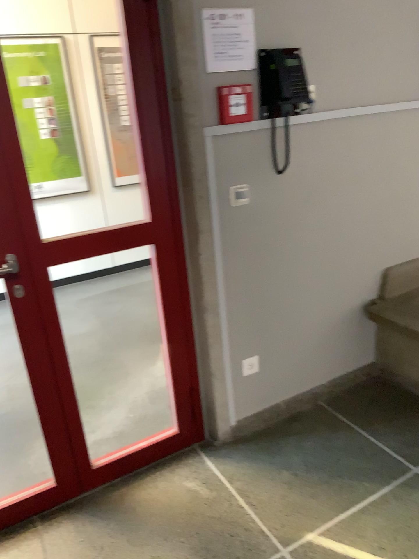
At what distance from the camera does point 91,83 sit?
411 cm

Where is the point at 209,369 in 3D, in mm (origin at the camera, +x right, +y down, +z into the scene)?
(-4, 405, 2078)

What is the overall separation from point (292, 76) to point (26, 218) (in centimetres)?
112

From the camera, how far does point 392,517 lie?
175 cm

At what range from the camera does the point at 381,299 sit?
2479 mm

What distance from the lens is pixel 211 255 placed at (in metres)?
1.91

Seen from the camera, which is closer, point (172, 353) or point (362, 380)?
point (172, 353)

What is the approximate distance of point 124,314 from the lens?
3.74 metres

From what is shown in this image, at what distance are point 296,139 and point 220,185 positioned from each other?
42cm

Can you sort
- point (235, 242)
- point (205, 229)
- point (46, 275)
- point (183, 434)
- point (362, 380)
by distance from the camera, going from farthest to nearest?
point (362, 380) > point (183, 434) > point (235, 242) > point (205, 229) > point (46, 275)

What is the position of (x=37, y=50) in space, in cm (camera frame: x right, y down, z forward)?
(-142, -187, 383)

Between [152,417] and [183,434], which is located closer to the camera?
[183,434]

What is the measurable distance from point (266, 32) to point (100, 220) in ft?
9.51

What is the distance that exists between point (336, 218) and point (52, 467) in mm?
1674

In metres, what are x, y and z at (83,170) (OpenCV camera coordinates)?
(-1.16, -0.98, 4.25)

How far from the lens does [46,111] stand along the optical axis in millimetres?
3984

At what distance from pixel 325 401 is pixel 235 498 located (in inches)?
30.8

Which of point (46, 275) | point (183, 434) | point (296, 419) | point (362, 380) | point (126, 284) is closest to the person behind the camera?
point (46, 275)

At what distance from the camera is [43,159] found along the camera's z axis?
4.07 m

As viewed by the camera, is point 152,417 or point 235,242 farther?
point 152,417

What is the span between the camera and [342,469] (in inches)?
78.5

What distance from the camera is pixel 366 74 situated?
82.6 inches

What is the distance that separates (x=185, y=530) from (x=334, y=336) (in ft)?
3.95
